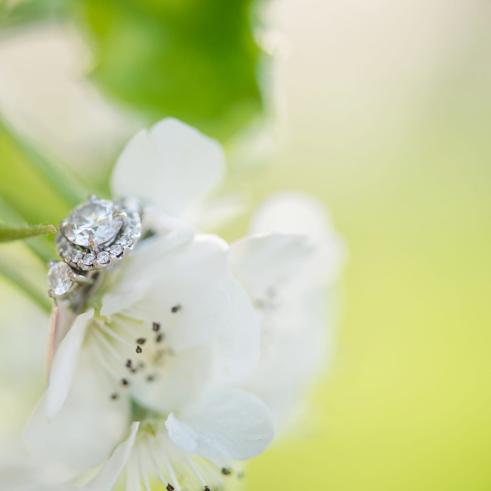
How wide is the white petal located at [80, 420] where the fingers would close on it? 1.2 cm
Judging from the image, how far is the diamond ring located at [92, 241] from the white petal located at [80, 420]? 2.1 cm
